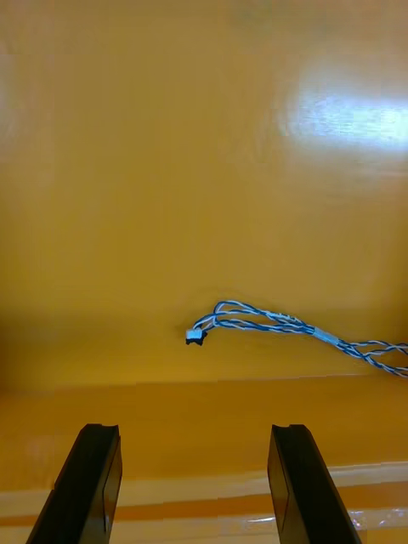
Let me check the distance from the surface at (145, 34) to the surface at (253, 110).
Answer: ~6.1cm
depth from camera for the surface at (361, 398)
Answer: ~21.1cm
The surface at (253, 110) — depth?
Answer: ~16.9cm
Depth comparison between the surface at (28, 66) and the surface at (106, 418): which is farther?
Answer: The surface at (106, 418)
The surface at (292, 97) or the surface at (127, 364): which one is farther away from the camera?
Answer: The surface at (127, 364)
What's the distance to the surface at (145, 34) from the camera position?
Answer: ~15.4cm
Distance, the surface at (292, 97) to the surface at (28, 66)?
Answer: ~12.7cm
